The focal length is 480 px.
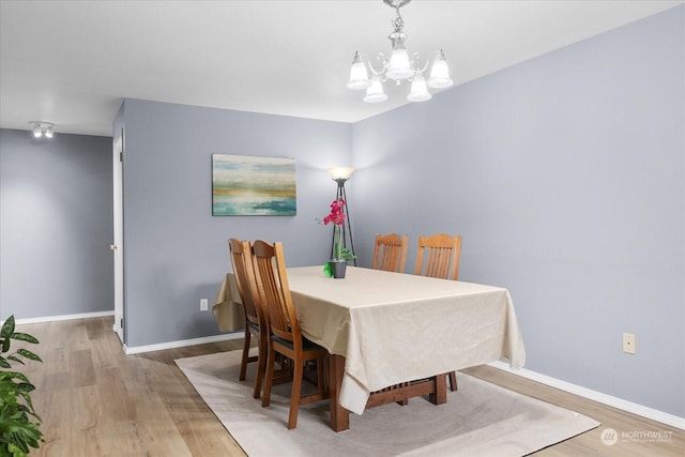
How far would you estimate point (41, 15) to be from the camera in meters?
2.59

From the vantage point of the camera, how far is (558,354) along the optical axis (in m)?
3.26

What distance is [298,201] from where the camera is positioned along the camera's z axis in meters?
5.17

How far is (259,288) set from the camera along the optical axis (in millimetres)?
2920

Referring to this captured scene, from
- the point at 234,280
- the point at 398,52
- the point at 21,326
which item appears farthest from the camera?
the point at 21,326

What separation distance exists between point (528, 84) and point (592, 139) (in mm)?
679

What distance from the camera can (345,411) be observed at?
8.47 feet

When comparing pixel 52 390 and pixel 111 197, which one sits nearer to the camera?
pixel 52 390

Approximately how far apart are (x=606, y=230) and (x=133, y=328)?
3.89 m

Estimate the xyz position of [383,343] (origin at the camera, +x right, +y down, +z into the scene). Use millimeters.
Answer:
(194, 539, 2246)

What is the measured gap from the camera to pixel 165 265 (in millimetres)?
4473

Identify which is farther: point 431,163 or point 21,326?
point 21,326

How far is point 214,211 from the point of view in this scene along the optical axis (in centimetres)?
468

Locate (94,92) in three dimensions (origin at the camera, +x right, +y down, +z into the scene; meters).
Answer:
(-2.13, -1.17, 4.09)

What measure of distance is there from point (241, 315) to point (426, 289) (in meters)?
1.73

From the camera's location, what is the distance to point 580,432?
99.5 inches

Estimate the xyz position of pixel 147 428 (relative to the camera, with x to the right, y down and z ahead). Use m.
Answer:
(-1.09, 1.12, 2.66)

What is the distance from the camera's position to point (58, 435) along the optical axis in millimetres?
2598

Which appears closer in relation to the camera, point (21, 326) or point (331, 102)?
point (331, 102)

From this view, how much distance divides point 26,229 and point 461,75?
5131 millimetres

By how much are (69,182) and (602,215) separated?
18.8 feet

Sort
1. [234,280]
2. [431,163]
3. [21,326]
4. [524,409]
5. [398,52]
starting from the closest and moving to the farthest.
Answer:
[398,52], [524,409], [234,280], [431,163], [21,326]

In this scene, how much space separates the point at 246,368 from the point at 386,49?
99.2 inches
